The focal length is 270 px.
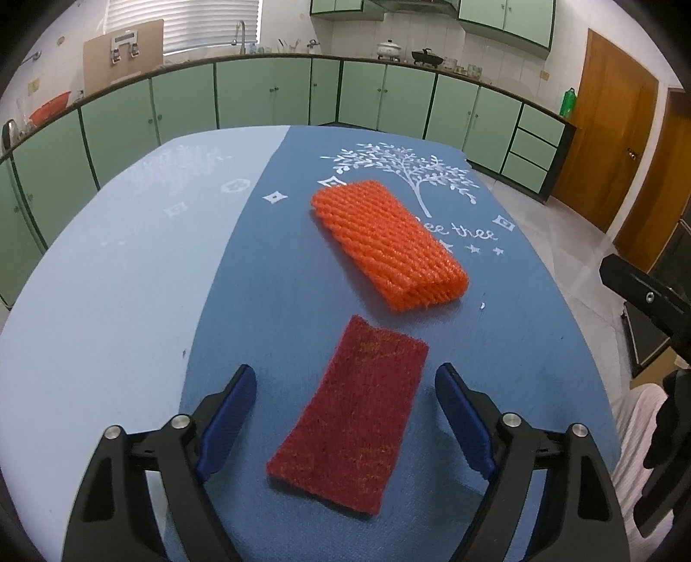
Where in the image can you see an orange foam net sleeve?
[389,244]

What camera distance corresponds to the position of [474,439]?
7.0 cm

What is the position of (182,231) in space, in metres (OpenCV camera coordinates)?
(-0.137, -0.053, 0.188)

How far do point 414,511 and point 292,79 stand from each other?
2.313m

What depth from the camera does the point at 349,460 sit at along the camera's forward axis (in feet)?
0.284

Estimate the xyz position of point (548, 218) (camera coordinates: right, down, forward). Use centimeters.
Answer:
(149.9, -56.6, 147.4)

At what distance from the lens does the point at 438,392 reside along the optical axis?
109mm

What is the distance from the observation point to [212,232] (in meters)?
0.189

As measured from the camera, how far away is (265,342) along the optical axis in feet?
0.430

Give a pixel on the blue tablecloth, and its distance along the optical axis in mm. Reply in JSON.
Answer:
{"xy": [268, 277], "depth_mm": 161}

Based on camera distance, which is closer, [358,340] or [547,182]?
[358,340]

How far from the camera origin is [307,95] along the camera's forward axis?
175.4cm

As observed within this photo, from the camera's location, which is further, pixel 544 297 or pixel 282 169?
pixel 282 169

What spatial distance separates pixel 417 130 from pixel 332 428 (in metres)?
2.417

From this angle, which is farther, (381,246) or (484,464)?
(381,246)

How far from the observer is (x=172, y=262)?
0.164 metres

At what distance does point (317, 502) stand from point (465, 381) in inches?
3.70

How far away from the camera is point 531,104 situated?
119.5cm

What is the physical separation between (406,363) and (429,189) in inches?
8.99
